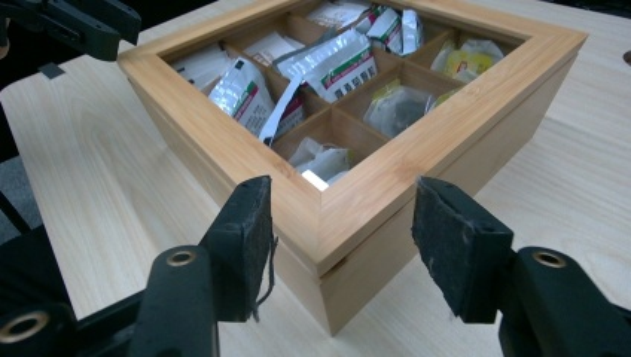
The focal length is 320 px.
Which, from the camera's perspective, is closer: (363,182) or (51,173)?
(363,182)

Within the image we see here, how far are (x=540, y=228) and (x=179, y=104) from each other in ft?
0.794

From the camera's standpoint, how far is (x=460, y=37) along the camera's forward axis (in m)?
0.251

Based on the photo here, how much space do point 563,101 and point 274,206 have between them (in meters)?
0.301

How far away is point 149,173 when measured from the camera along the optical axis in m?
0.285

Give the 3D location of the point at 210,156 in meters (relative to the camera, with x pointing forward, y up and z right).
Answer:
(0.157, 0.010, -0.050)

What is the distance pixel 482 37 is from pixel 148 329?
271 mm

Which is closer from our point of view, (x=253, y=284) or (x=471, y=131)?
(x=253, y=284)

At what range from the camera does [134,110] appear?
0.351m

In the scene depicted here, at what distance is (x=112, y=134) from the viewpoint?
32.8 centimetres

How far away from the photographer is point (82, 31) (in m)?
0.209

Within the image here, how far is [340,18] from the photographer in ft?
0.966

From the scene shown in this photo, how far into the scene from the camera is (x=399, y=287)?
0.196 m

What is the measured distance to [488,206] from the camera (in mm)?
228

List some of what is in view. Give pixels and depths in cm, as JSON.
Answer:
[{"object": "box", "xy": [216, 140], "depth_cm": 16.3}]

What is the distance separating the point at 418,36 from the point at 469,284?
0.751 ft

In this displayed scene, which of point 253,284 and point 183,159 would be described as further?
point 183,159

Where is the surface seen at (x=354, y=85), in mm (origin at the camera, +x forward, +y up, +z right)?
(223, 64, 28)
